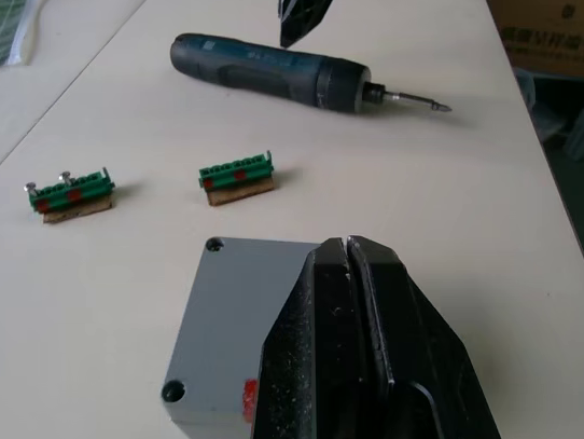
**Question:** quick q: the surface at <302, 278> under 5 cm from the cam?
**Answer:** nope

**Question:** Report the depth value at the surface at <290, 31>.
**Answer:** I'd say 31.6 cm.

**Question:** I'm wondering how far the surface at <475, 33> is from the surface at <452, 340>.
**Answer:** Straight line: 47.0 cm.

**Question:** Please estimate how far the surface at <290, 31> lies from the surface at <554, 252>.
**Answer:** Looks like 23.7 cm.

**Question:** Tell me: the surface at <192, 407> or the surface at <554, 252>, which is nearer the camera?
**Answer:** The closer one is the surface at <192, 407>.

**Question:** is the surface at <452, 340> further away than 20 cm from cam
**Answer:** nope

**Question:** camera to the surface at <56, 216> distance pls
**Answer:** 27.2 cm.

